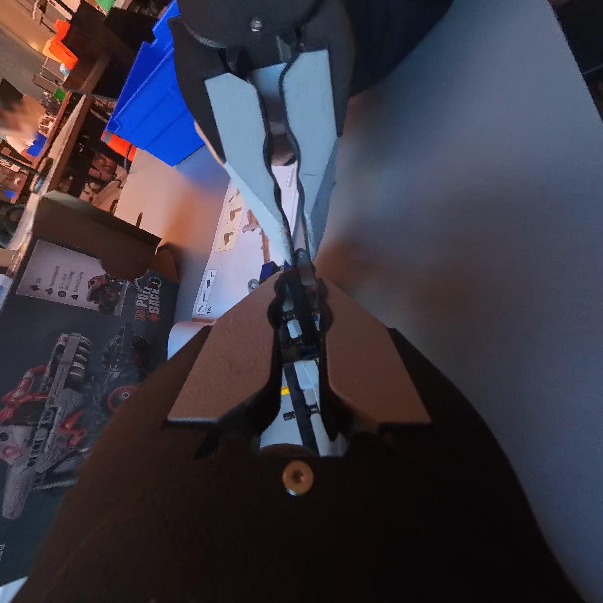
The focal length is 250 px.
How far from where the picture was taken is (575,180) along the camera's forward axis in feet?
0.434

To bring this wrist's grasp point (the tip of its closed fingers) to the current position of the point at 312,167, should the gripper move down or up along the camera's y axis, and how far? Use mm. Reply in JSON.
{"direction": "up", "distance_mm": 55}

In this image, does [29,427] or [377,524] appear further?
[29,427]

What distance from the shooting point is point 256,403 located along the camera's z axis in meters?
0.068

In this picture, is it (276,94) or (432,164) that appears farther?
(432,164)

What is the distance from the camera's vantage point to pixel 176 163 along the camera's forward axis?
0.460 meters

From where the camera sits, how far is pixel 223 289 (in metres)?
0.274

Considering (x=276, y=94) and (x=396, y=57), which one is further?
(x=396, y=57)

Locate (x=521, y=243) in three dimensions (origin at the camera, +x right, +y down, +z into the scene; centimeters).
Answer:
(12.0, -3.2, 13.8)

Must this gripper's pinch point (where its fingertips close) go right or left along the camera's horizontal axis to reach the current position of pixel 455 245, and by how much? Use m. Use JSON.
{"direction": "right", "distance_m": 0.096}

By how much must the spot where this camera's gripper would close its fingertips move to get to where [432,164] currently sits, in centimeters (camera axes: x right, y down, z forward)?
(9.4, -8.3, 2.8)

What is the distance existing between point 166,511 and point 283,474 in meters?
0.021

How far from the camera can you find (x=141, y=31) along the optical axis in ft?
7.671

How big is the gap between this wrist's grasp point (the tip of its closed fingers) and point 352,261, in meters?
0.061

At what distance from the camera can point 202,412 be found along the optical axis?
65 millimetres

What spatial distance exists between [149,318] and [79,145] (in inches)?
77.22

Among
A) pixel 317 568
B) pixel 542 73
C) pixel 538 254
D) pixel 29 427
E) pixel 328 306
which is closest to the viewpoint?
pixel 317 568

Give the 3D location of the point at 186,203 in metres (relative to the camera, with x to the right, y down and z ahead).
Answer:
(-0.180, -0.154, 0.396)

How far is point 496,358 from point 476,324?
0.020 m

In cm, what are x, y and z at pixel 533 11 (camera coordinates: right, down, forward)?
(15.5, -19.5, 17.0)

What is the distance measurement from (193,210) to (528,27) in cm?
37.7

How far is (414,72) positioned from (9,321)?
1.282 feet

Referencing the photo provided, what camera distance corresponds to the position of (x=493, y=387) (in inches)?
5.04

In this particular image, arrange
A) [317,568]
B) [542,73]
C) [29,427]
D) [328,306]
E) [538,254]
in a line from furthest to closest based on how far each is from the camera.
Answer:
1. [29,427]
2. [542,73]
3. [538,254]
4. [328,306]
5. [317,568]

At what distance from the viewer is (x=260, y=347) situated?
8.6cm

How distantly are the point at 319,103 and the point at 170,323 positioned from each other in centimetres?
28.4

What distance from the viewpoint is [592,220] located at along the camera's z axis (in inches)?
4.90
